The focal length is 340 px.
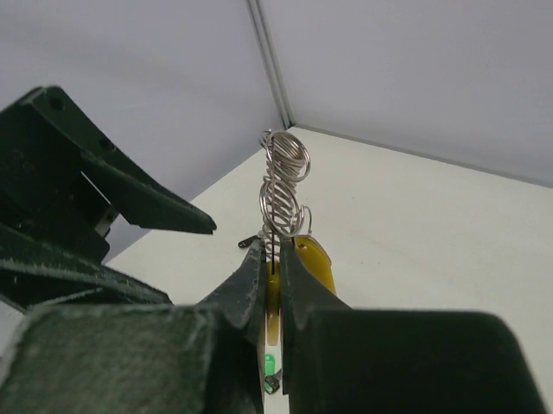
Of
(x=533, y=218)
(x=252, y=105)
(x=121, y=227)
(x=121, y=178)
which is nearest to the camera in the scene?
(x=121, y=178)

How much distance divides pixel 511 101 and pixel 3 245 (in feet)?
2.256

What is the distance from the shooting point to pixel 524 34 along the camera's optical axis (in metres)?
0.494

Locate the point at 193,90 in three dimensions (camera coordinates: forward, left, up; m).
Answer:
(0.806, 0.202, 0.285)

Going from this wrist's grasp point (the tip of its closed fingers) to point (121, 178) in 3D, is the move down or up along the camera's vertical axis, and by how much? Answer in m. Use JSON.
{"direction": "up", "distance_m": 0.036}

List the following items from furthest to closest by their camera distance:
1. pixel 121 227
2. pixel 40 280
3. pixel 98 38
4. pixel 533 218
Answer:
pixel 121 227 → pixel 98 38 → pixel 533 218 → pixel 40 280

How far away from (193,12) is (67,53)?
0.928ft

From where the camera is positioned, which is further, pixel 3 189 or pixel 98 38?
pixel 98 38

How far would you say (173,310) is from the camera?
0.113 feet

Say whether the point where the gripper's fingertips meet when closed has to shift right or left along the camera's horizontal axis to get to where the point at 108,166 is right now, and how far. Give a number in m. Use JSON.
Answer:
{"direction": "left", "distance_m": 0.098}

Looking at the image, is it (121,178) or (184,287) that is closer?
(121,178)

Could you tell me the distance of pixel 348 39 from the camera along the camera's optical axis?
27.83 inches

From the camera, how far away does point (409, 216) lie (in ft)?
1.995

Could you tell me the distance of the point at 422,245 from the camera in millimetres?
552

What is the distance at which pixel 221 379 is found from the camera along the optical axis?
4.0 centimetres

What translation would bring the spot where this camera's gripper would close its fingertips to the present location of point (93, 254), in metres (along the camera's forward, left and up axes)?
(0.068, 0.119, -0.012)

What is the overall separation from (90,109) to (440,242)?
27.76 inches

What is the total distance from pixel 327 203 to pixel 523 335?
386 millimetres

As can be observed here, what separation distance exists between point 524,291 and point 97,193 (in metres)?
0.522

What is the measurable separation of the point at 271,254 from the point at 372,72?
0.695 m

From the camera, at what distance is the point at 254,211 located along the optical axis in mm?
735

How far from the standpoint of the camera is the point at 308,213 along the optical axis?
2.236 feet

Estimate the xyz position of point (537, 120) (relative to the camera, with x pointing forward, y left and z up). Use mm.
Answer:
(548, -428, 147)

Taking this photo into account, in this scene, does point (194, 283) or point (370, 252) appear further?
point (194, 283)

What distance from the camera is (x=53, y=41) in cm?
59.9

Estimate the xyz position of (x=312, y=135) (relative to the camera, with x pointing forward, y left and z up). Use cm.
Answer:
(92.2, -9.5, 20.2)

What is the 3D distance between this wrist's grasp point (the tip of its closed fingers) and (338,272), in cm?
42.7
